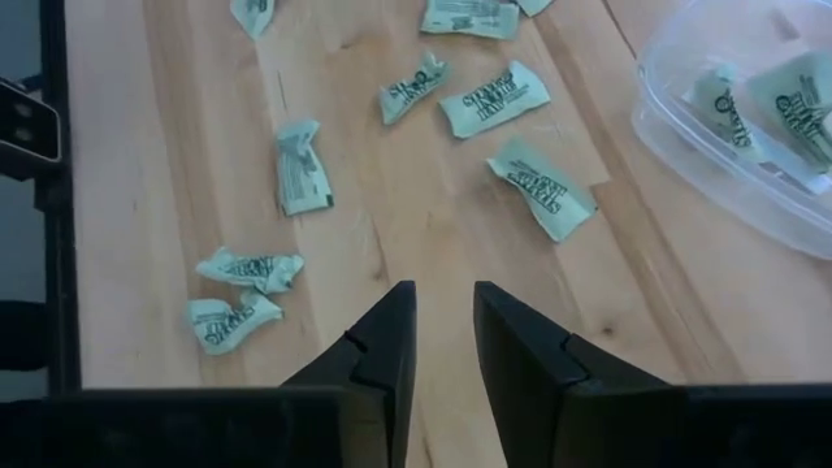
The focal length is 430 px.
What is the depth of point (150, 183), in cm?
27.0
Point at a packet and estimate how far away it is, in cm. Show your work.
Position in the image: (477, 109)
Endpoints: (448, 119), (538, 78)
Size in the image = sqrt((538 - 448)^2 + (119 - 78)^2) = 99 px
Physical size: about 5.8 cm
Depth = focal length * physical size / size in the image = 430 * 5.8 / 99 = 25.2 cm
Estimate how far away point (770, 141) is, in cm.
21.7
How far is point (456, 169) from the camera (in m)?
0.24
